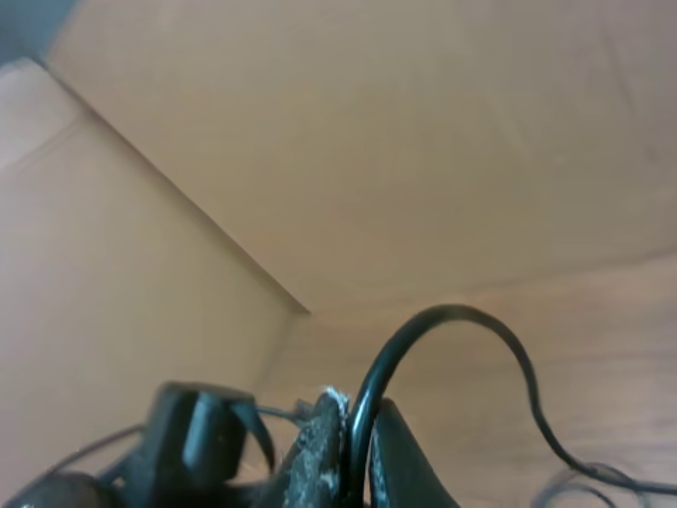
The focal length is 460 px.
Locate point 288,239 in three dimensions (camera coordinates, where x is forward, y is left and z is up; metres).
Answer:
(0.977, 0.104, 0.031)

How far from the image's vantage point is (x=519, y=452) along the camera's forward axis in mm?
593

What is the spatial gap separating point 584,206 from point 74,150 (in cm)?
92.0

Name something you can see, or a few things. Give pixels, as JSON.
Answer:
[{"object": "cable", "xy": [450, 311]}]

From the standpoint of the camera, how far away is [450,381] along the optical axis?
0.749m

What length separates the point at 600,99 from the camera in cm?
51.9

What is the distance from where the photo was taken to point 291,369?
1103mm

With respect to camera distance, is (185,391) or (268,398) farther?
(268,398)

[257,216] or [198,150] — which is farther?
[257,216]

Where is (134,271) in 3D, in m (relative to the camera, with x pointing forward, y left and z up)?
(0.958, 0.413, -0.036)

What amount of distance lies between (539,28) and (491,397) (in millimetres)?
502

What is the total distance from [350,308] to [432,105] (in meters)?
0.590

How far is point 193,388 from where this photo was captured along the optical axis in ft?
1.084

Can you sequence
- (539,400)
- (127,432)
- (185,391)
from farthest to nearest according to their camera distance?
(127,432), (539,400), (185,391)

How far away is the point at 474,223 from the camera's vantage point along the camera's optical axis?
744 millimetres

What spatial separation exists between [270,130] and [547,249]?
496mm

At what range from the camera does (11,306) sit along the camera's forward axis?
81.2 centimetres

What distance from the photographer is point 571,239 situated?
0.689 m
